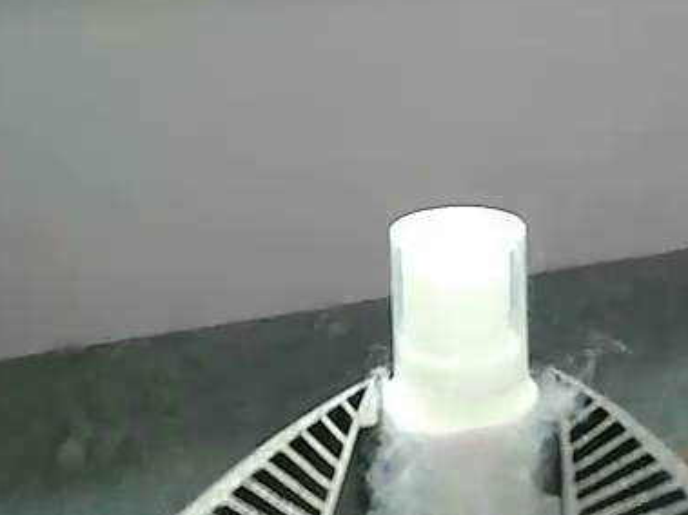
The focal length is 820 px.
closer: the spot at pixel 609,283 or the spot at pixel 68,497: the spot at pixel 68,497
depth at the spot at pixel 224,135: 46.7 cm
the spot at pixel 342,77 / the spot at pixel 609,283 distance: 24.6 cm
